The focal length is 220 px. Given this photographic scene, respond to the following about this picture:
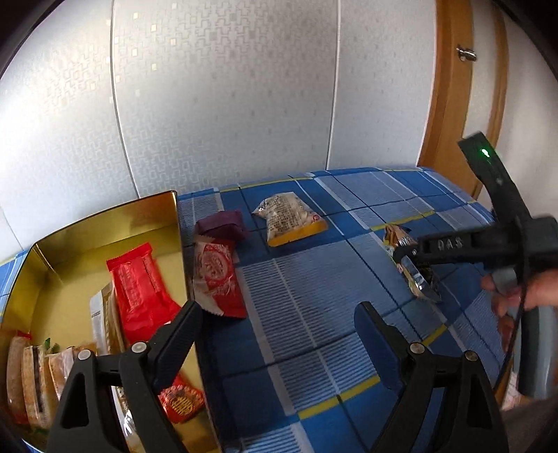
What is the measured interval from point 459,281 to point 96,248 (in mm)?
497

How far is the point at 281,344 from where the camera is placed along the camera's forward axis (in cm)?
15.8

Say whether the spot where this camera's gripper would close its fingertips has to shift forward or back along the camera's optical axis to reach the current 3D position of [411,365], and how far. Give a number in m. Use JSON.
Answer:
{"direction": "back", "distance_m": 0.071}

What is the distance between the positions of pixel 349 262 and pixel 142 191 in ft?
1.184

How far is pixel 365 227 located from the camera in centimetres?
27.1

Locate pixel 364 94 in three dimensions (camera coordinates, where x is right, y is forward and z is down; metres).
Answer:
(0.187, 0.354, -0.322)

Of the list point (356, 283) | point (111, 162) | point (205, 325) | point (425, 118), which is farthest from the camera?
point (425, 118)

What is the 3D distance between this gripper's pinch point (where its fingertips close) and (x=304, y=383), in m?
0.073

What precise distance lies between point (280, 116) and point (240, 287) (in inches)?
12.13

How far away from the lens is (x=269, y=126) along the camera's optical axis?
1.135 feet

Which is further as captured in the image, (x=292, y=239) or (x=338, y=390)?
(x=292, y=239)

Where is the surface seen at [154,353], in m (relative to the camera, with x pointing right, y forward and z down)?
(-0.047, 0.064, 0.042)

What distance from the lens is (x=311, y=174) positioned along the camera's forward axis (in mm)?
383

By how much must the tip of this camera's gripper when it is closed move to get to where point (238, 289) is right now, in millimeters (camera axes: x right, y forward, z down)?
(-36, 59, 7)

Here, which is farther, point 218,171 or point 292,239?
point 218,171

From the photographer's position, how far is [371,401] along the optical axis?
0.383 ft

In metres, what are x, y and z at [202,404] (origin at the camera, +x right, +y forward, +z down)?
(-0.053, 0.111, 0.114)

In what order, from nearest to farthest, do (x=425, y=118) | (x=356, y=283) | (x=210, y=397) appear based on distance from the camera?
1. (x=210, y=397)
2. (x=356, y=283)
3. (x=425, y=118)

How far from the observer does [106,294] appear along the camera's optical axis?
0.169 m

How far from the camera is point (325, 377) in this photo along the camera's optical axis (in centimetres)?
13.6

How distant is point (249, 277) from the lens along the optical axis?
0.208 metres

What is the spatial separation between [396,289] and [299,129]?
32.9 cm

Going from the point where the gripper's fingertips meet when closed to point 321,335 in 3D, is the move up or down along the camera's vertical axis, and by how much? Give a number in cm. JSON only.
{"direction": "down", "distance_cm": 4.2}

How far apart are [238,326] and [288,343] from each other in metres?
0.045

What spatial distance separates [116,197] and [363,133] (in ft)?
1.767

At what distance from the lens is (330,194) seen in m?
0.331

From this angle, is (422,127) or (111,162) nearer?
(111,162)
